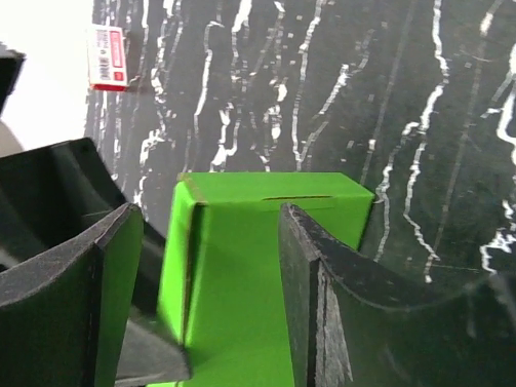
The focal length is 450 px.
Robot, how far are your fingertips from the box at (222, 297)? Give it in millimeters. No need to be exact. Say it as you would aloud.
Thirty-nine millimetres
